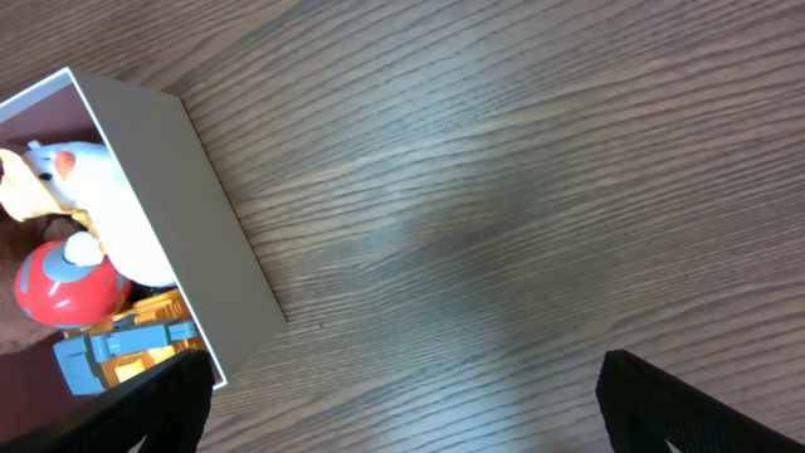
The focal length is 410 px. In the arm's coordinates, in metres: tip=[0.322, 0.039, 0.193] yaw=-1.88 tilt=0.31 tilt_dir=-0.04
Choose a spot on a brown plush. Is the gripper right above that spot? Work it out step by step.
Brown plush: pixel (27, 234)
Going straight down, the gripper lands at: (424, 236)
Offset right in the image ≈ -0.259 m
Offset up in the image ≈ 0.005 m
Image right, in the arm's axes = (cos(yaw), sin(yaw)) = (cos(-1.88), sin(-1.88)) = (-0.304, -0.953)
Image up, in the arm's axes = (-sin(yaw), cos(yaw)) = (0.953, -0.304)
Move = offset right * image right + offset up * image up = -0.259 * (-0.304, -0.953) + 0.005 * (0.953, -0.304) = (0.084, 0.245) m
Goal = tip + move = (0.322, 0.039) + (0.084, 0.245) = (0.406, 0.284) m
Length of the move = sqrt(0.084^2 + 0.245^2) = 0.259 m
Lined up (within 0.02 m)? 0.259 >= 0.02, so no
